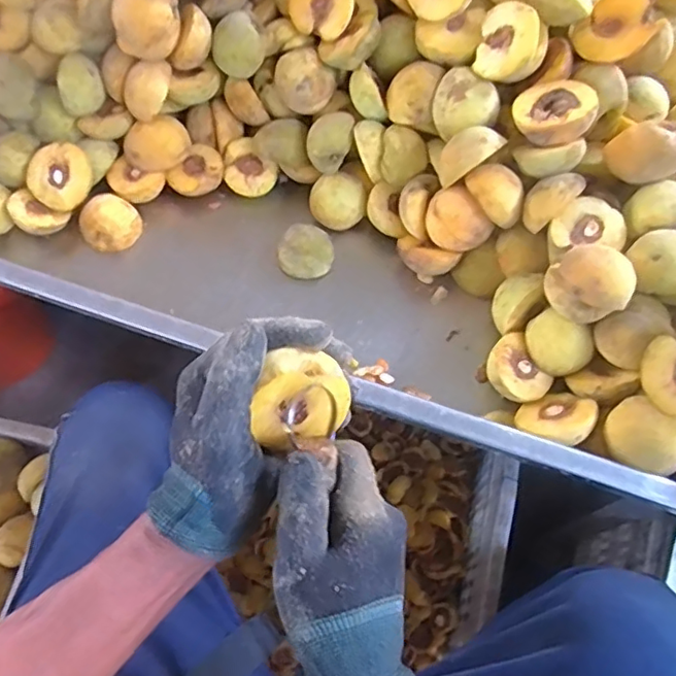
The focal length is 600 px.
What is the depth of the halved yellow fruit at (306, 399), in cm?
35.6
